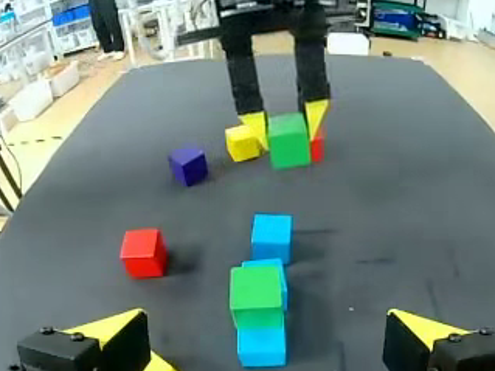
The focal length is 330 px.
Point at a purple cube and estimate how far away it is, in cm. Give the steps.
Location: (186, 163)
Opposite edges: (183, 148), (195, 184)
Size in pixels = √((195 - 183)² + (184 - 148)²) = 38 px
True size ≈ 4.0 cm
Depth = focal length · true size / size in pixels = 330 · 4.0 / 38 = 34.7 cm
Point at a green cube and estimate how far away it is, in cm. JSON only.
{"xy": [287, 129], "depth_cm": 24.2}
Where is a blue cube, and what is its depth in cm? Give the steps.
Location: (273, 227)
Opposite edges: (252, 239), (290, 239)
Size in pixels = 290 - 252 = 38 px
True size ≈ 3.0 cm
Depth = focal length · true size / size in pixels = 330 · 3.0 / 38 = 26.1 cm
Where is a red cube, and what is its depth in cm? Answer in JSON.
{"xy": [141, 250], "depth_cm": 24.6}
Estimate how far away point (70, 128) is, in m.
2.014
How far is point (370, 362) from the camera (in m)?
0.206
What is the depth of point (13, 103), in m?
2.145
